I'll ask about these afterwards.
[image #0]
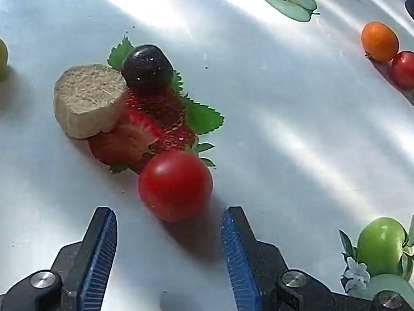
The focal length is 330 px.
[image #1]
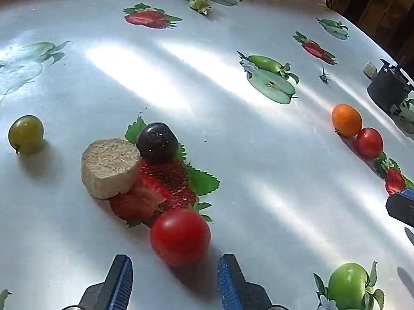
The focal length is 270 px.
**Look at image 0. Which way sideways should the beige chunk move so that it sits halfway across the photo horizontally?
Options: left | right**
right

